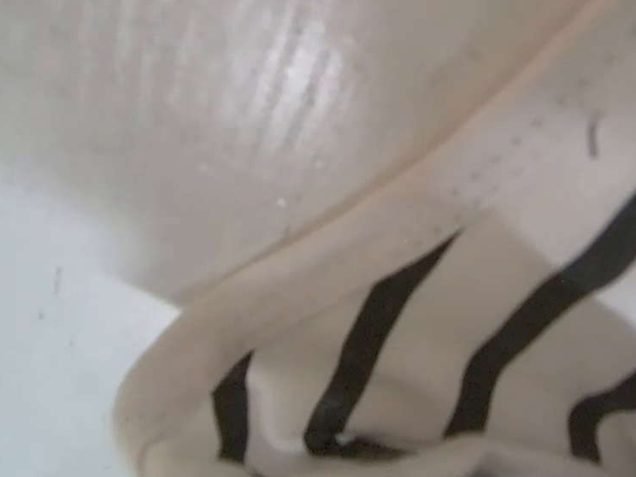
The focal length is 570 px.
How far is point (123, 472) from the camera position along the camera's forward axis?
138 millimetres

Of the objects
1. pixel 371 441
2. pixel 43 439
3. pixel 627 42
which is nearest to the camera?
pixel 627 42

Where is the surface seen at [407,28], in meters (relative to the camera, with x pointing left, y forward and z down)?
(-0.009, 0.057, -0.021)

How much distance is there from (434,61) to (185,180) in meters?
0.04

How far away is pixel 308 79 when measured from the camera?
6.5 cm

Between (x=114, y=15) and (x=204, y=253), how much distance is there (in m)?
0.03

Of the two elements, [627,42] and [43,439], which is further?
[43,439]

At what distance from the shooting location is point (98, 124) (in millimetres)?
78

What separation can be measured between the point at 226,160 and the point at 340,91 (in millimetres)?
19

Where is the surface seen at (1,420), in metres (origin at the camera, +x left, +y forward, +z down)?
(0.062, 0.137, 0.033)

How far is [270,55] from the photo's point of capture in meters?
0.06

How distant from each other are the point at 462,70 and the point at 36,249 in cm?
7.2

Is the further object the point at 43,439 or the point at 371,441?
the point at 43,439

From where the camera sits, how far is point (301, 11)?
0.195 feet

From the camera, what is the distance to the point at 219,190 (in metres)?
0.08

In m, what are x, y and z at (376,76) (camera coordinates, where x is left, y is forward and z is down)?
(-0.007, 0.062, -0.017)

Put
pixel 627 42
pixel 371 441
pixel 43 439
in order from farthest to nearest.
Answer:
pixel 43 439 > pixel 371 441 > pixel 627 42

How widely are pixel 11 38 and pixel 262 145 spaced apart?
3.1cm

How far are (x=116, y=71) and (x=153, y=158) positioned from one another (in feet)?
0.04

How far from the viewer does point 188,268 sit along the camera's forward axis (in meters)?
0.09

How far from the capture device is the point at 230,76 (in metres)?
0.07

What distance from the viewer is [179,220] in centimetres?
8.5
